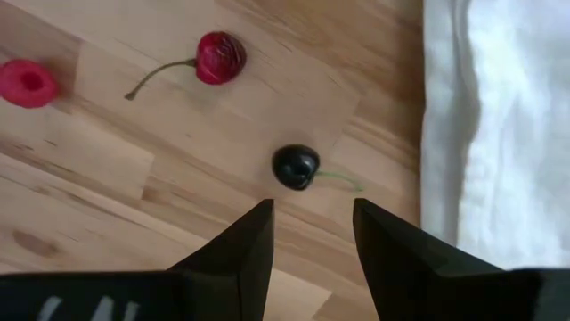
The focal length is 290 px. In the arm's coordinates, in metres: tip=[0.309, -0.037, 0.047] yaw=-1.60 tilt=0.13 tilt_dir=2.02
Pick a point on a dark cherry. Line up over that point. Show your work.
Dark cherry: at (296, 167)
Spot straight below the gripper: (321, 163)
Gap right in the picture ~ -0.013 m
Gap up in the picture ~ 0.000 m
Picture right, in the arm's axes = (cos(yaw), sin(yaw)) = (cos(-1.60), sin(-1.60)) = (-0.029, -1.000)
Picture up, in the arm's axes = (-sin(yaw), cos(yaw)) = (1.000, -0.029)
Move = gap right * picture right + gap up * picture up = -0.013 * (-0.029, -1.000) + 0.000 * (1.000, -0.029) = (0.000, 0.013) m
New position = tip + move = (0.309, -0.037) + (0.000, 0.013) = (0.309, -0.024) m
Length of the move = sqrt(0.000**2 + 0.013**2) = 0.013 m
Already lined up (within 0.02 m)? 0.013 < 0.02, so yes
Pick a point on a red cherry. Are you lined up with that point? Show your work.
Red cherry: at (219, 56)
Spot straight below the gripper: (321, 163)
Gap right in the picture ~ -0.047 m
Gap up in the picture ~ 0.052 m
Picture right, in the arm's axes = (cos(yaw), sin(yaw)) = (cos(-1.60), sin(-1.60)) = (-0.029, -1.000)
Picture up, in the arm's axes = (-sin(yaw), cos(yaw)) = (1.000, -0.029)
Move = gap right * picture right + gap up * picture up = -0.047 * (-0.029, -1.000) + 0.052 * (1.000, -0.029) = (0.053, 0.045) m
New position = tip + move = (0.309, -0.037) + (0.053, 0.045) = (0.362, 0.008) m
Length of the move = sqrt(0.053**2 + 0.045**2) = 0.070 m
Lined up (within 0.02 m)? 0.070 >= 0.02, so no
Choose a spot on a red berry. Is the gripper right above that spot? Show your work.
Red berry: at (28, 84)
Spot straight below the gripper: (321, 163)
Gap right in the picture ~ -0.140 m
Gap up in the picture ~ 0.040 m
Picture right, in the arm's axes = (cos(yaw), sin(yaw)) = (cos(-1.60), sin(-1.60)) = (-0.029, -1.000)
Picture up, in the arm's axes = (-sin(yaw), cos(yaw)) = (1.000, -0.029)
Move = gap right * picture right + gap up * picture up = -0.140 * (-0.029, -1.000) + 0.040 * (1.000, -0.029) = (0.044, 0.139) m
New position = tip + move = (0.309, -0.037) + (0.044, 0.139) = (0.353, 0.102) m
Length of the move = sqrt(0.044**2 + 0.139**2) = 0.146 m
Lined up (within 0.02 m)? 0.146 >= 0.02, so no
